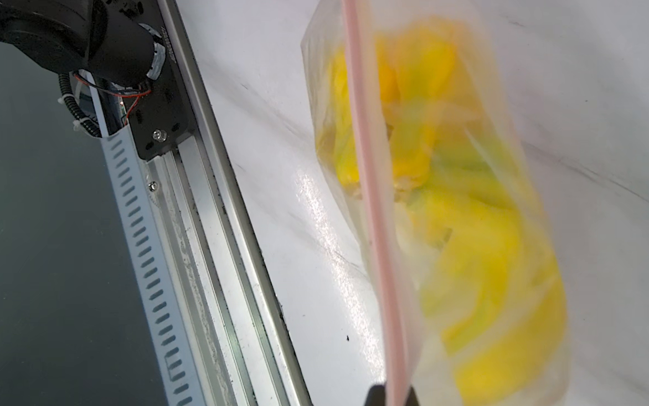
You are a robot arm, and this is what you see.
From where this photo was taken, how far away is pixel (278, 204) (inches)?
roughly 14 inches
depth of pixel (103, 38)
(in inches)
roughly 15 inches
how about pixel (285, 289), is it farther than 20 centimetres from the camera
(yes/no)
yes
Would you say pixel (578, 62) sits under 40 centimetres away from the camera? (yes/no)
yes
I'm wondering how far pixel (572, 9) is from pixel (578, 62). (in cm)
roughly 4 centimetres
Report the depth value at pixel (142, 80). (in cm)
roughly 43 centimetres
